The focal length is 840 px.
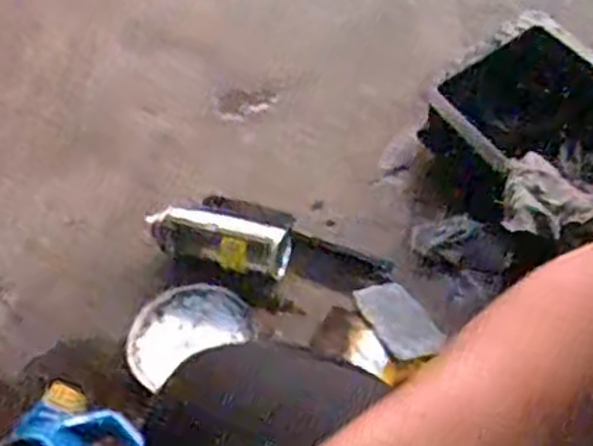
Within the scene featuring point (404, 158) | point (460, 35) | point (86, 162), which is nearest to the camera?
point (404, 158)

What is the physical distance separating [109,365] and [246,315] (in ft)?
0.580

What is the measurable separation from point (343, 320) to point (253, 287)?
120 mm

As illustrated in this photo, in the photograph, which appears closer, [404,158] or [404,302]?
[404,302]

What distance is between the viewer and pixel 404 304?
3.308 ft

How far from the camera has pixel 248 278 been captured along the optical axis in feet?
3.425

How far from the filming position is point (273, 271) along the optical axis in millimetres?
1039

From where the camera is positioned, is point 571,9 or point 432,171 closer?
point 432,171

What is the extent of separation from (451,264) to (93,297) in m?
0.455

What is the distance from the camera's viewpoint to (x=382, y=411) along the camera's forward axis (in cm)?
33.8

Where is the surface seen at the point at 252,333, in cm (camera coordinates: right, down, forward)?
(-5.3, 13.6, 102.5)

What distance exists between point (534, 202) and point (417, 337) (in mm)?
208

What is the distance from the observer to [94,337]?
1053 millimetres

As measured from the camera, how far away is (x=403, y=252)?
3.461ft

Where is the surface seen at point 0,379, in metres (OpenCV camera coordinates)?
(-0.357, 0.192, 1.043)

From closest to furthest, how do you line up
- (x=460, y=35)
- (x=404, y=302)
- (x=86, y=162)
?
(x=404, y=302), (x=86, y=162), (x=460, y=35)

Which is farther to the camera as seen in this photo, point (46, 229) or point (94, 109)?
point (94, 109)

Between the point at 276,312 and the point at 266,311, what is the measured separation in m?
0.012

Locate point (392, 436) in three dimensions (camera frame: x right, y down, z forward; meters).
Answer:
(0.038, 0.085, 0.323)

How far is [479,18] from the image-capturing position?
1390 millimetres

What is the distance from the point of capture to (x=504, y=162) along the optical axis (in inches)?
40.87

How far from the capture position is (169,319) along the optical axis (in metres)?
1.047

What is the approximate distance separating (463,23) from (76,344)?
812mm
